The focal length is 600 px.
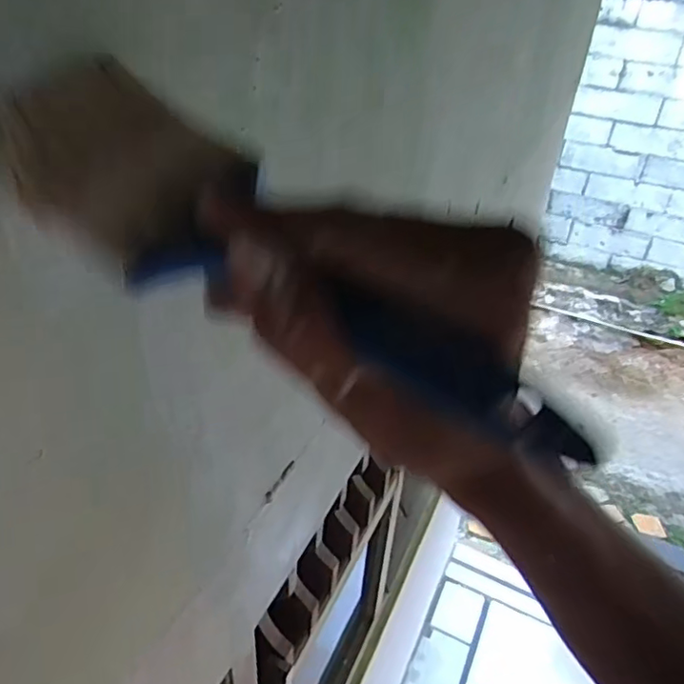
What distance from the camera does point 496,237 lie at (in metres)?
0.16

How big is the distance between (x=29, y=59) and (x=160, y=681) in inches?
14.89

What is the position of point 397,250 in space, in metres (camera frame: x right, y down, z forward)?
(0.015, -0.024, 0.155)

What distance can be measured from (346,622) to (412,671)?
1565mm

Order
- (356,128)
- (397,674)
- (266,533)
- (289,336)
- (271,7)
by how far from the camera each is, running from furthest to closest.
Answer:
(397,674) > (266,533) > (356,128) > (271,7) > (289,336)

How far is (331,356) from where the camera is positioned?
159 millimetres

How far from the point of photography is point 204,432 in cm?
34.8

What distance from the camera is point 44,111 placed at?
0.589 feet

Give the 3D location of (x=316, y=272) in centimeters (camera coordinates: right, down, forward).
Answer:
(-0.7, -1.8, 15.5)

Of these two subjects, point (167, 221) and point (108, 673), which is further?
point (108, 673)

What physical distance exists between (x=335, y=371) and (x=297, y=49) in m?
0.22

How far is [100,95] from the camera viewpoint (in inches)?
7.58

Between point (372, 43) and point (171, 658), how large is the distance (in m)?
0.43

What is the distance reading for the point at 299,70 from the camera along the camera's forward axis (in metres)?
0.32

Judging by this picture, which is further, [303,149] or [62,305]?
[303,149]

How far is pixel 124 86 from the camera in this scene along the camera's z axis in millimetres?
200

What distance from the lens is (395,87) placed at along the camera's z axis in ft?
1.49

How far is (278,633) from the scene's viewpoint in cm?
76.9

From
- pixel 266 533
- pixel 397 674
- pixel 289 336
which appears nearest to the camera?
pixel 289 336

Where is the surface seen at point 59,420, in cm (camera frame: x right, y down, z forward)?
(-11.3, 3.1, 23.6)

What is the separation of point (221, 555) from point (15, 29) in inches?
13.85

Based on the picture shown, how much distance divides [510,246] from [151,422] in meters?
0.21

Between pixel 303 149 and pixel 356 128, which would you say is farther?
pixel 356 128
